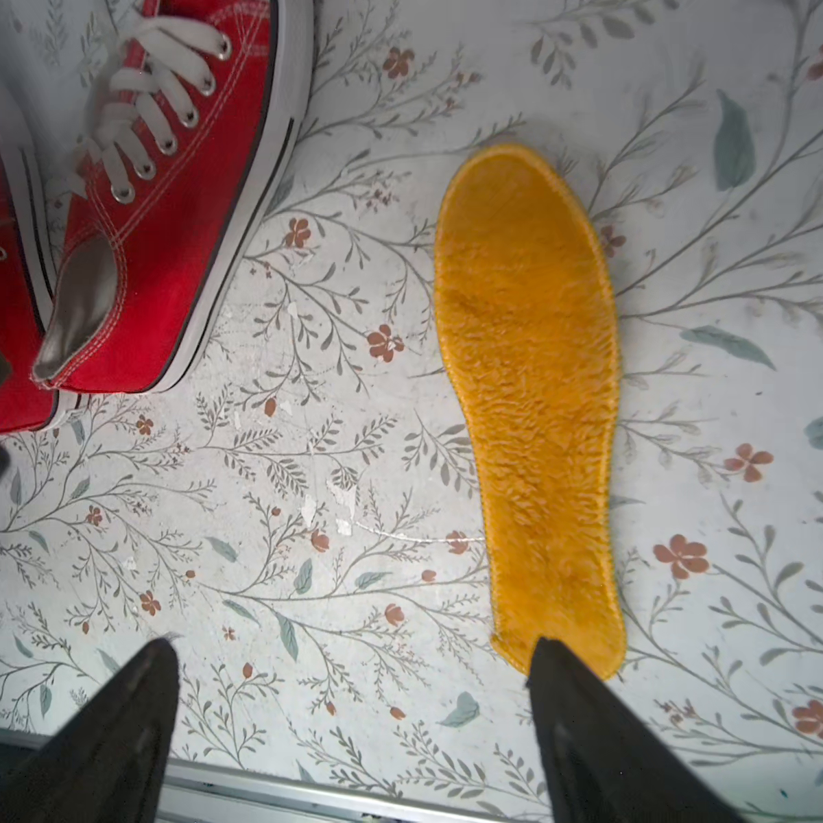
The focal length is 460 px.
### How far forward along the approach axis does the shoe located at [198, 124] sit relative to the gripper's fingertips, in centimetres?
19 cm

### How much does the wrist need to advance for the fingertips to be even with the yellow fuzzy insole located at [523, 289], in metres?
0.14 m

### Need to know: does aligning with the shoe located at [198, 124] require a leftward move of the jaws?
yes

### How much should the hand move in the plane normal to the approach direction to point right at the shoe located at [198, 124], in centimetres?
8 cm to the left; 10 cm up

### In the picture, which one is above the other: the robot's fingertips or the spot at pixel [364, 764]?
the robot's fingertips

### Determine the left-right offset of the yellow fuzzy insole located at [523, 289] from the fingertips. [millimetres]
71 mm to the right

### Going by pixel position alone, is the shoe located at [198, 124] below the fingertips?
no

